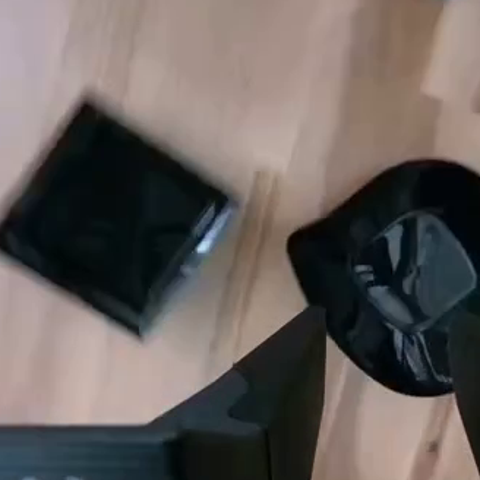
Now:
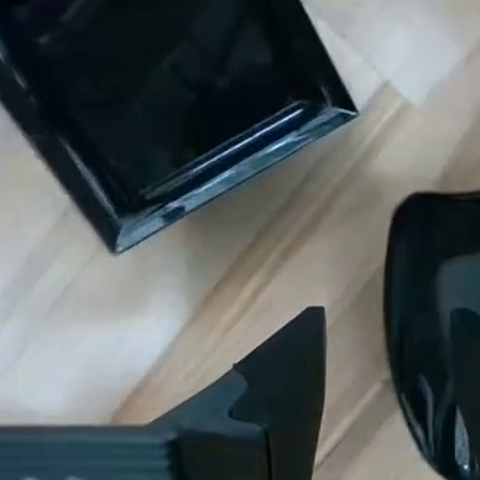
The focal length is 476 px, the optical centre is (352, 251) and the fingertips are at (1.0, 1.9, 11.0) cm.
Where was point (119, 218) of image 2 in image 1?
[136, 320]
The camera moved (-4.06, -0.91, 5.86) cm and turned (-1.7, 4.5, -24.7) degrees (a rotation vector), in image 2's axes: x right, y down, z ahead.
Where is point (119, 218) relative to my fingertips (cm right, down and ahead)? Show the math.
Same point in image 1: (136, 320)
Lens distortion: small
Without the rotation = (136, 320) rotated by (1.7, -4.5, 24.7) degrees = (84, 200)
Disparity in x = 84 - 119 = -35 px
Pixels from centre = 84 - 352 = -268 px
Depth = (focal length × move right - pixels from centre × move ahead) / disparity = (476 × (-4.06) - (-268) × 5.86) / (-35) = (-1932.56 - (-1570.48)) / (-35) = -362.08 / (-35) = 10.3 cm
Right of the camera = (x - centre x) × depth / focal length = (119 - 352) × 10.3 / 476 = -5.0 cm
Down from the camera = (y - centre y) × depth / focal length = (218 - 251) × 10.3 / 476 = -0.7 cm
Offset = (right, down, depth) - fingertips = (-5.0, -0.7, 10.3) - (1.0, 1.9, 11.0) = (-6.0, -2.6, -0.7) cm
Would closing now pinch that exact spot? no
